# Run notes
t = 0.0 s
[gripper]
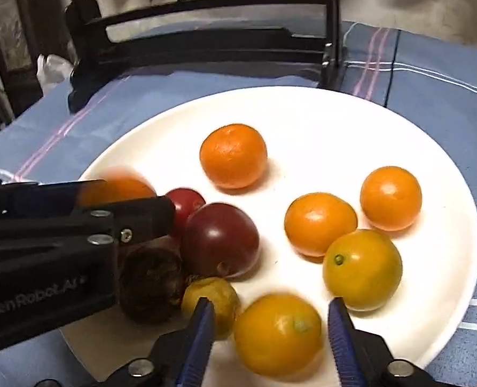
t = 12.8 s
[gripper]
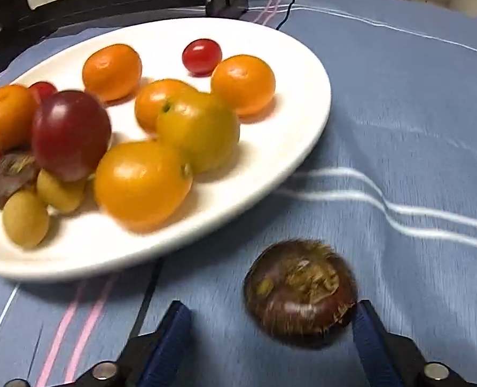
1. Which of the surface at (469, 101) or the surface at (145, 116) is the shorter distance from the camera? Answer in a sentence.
Pretty sure it's the surface at (145, 116).
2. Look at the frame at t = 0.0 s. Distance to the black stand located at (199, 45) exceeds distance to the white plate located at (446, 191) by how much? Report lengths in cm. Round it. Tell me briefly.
Around 20 cm deeper.
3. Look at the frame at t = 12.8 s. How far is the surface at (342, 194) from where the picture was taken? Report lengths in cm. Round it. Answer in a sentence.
The surface at (342, 194) sits about 15 cm away.
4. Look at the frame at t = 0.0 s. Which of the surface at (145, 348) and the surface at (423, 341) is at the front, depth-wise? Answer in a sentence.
The surface at (423, 341) is in front.
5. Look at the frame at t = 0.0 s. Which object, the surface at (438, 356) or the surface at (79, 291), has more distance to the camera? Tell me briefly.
Looks like the surface at (438, 356).
